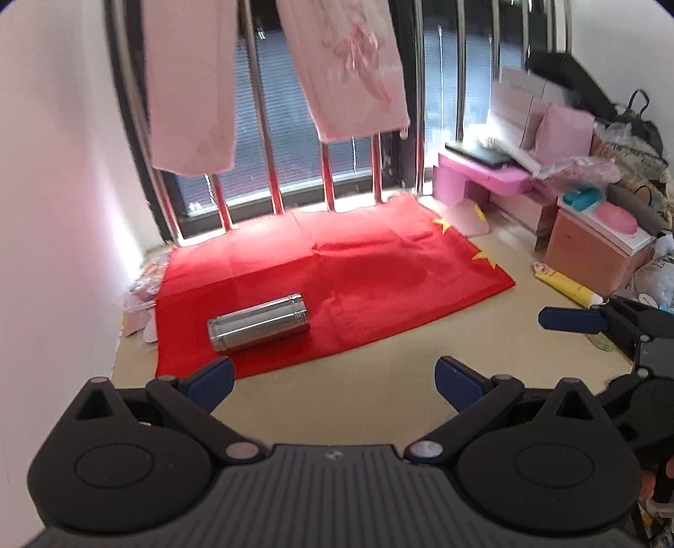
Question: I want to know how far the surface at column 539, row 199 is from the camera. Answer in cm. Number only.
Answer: 57.8

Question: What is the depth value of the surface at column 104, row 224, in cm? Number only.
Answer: 54.1

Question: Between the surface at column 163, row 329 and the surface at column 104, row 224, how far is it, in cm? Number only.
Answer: 29.7

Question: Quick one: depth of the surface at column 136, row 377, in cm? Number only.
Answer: 43.7

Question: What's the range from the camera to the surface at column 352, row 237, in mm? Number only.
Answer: 630

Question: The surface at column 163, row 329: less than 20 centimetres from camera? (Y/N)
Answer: N

